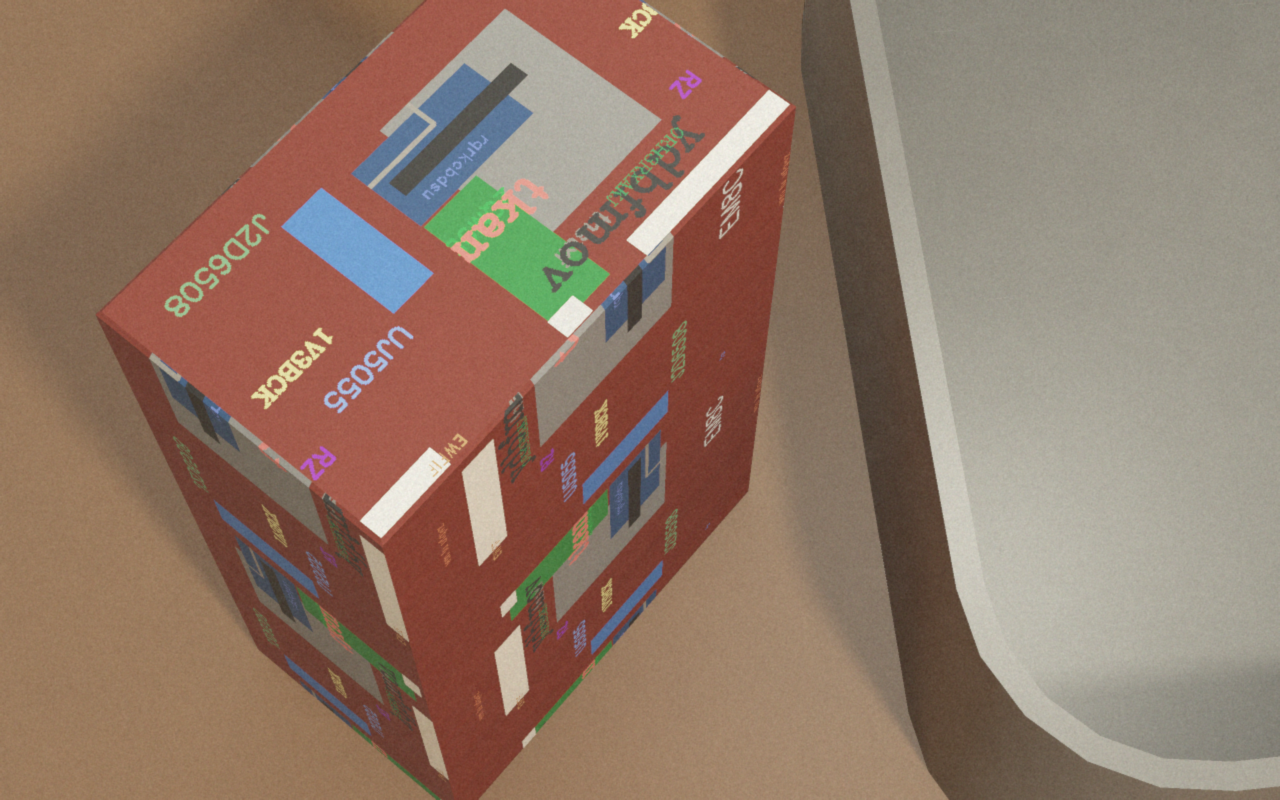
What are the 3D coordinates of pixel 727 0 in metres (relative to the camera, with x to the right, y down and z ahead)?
(0.022, -0.100, 0.553)

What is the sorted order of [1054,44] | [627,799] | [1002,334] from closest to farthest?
[627,799] → [1002,334] → [1054,44]

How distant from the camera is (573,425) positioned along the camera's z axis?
0.359 meters

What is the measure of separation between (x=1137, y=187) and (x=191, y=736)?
0.828ft

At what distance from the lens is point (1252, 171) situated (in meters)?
0.529

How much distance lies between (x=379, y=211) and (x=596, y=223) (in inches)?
1.32

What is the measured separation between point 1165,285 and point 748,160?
19.8 cm

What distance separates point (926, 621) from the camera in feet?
1.449

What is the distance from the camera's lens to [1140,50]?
0.544 metres

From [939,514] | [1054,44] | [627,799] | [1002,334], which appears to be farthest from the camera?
[1054,44]

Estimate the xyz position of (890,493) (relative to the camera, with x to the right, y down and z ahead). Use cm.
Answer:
(5.3, 2.0, 47.1)

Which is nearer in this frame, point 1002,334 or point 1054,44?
point 1002,334

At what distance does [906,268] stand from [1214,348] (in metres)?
0.112

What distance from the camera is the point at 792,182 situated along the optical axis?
531 millimetres

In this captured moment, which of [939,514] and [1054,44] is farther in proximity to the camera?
[1054,44]

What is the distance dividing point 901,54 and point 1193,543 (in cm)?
14.1

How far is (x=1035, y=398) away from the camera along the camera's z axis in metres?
0.504

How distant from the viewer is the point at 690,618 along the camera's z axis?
0.485 metres

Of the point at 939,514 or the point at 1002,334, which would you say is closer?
the point at 939,514

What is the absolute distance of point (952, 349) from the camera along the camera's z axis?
20.05 inches

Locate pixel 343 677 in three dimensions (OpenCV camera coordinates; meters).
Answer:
(-0.058, 0.054, 0.431)

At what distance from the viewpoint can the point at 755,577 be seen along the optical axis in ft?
1.605

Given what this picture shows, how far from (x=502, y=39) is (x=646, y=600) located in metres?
0.163
